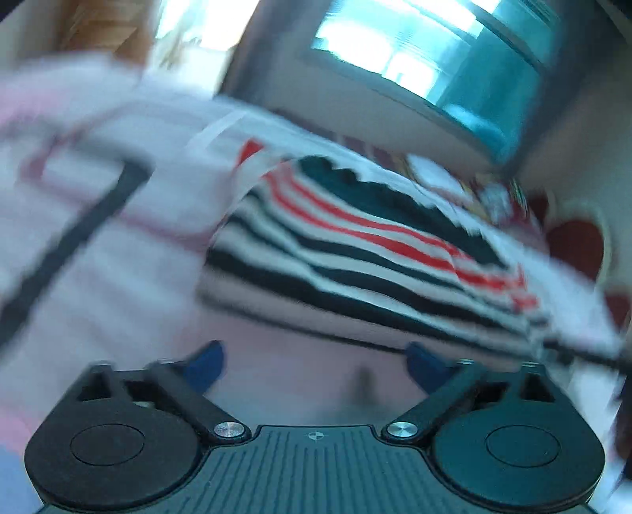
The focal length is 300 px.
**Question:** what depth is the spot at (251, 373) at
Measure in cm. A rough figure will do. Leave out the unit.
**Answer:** 18

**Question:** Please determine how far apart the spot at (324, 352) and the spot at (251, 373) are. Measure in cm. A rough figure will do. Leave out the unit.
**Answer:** 6

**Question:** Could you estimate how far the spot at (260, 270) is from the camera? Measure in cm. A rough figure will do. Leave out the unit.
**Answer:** 19

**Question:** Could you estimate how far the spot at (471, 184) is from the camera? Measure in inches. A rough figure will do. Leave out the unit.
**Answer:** 72

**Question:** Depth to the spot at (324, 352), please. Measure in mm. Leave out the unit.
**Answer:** 209

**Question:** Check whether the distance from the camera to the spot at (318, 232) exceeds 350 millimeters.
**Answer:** No

